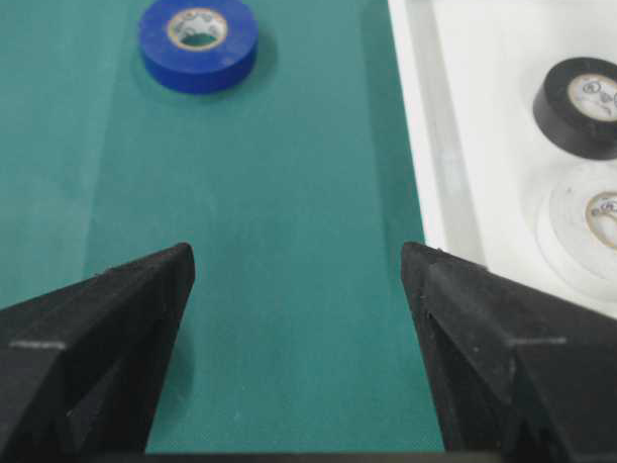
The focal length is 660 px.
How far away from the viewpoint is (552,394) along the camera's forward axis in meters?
0.082

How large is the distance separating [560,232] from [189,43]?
0.252 meters

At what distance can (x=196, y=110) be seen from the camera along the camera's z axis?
0.397 meters

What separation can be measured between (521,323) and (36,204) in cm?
31.5

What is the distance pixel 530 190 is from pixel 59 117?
0.279 meters

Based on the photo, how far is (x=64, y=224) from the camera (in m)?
0.350

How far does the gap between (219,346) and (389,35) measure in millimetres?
240

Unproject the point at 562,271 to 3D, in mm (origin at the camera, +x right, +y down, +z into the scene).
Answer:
(134, 21, 347)

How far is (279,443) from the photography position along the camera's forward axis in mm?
298

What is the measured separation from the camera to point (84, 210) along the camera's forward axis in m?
0.355

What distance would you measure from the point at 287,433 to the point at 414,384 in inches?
2.59

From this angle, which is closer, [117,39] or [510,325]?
[510,325]

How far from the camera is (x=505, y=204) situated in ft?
1.223

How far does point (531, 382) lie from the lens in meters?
0.087

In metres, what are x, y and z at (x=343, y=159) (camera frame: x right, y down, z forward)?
(0.021, -0.042, 0.384)

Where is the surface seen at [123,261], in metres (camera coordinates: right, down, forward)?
(-0.096, 0.016, 0.341)

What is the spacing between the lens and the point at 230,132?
389mm

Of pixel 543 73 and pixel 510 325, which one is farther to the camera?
pixel 543 73

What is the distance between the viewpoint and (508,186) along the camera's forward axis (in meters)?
0.380

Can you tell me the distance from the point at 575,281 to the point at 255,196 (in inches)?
6.95

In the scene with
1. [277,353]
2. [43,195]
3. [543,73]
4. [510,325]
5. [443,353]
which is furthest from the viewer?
[543,73]

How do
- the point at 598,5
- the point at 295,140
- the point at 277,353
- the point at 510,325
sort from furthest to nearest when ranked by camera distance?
the point at 598,5 > the point at 295,140 > the point at 277,353 > the point at 510,325

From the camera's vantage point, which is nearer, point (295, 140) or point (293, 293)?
point (293, 293)
